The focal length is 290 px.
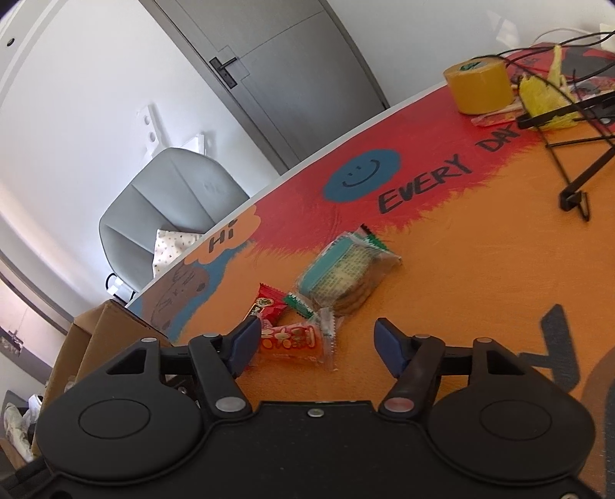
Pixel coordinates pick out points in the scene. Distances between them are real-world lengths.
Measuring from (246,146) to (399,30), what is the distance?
1.142 meters

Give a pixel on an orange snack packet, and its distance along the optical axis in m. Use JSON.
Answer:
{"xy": [294, 340], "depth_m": 0.172}

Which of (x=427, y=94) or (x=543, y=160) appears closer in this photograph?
(x=543, y=160)

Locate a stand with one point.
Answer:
[590, 174]

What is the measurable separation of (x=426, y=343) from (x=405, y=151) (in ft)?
0.820

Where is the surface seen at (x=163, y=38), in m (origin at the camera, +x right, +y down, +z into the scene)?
(-0.888, -1.252, 1.140)

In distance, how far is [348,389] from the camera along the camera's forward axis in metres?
0.154

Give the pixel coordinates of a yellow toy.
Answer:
[546,96]

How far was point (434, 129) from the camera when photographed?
0.284m

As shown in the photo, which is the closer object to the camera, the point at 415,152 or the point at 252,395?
the point at 252,395

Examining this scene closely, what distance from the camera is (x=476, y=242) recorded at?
0.169 meters

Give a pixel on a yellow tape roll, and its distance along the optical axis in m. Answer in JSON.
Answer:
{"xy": [479, 86], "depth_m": 0.230}

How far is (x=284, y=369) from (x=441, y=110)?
0.339 meters

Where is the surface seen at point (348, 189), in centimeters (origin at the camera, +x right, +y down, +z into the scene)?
(3.4, -6.6, 29.5)

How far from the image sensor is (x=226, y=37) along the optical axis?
1.242 meters

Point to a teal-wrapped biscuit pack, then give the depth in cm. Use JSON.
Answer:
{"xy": [346, 273], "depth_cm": 18.7}

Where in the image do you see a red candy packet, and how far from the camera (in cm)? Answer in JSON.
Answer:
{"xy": [269, 303], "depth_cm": 22.1}

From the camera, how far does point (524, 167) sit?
17.9cm

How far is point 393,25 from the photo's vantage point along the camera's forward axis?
89.0 cm

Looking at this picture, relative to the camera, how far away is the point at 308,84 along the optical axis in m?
1.519

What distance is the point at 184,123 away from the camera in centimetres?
149.1

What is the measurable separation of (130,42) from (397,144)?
1.828 metres

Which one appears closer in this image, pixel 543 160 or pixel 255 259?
pixel 543 160
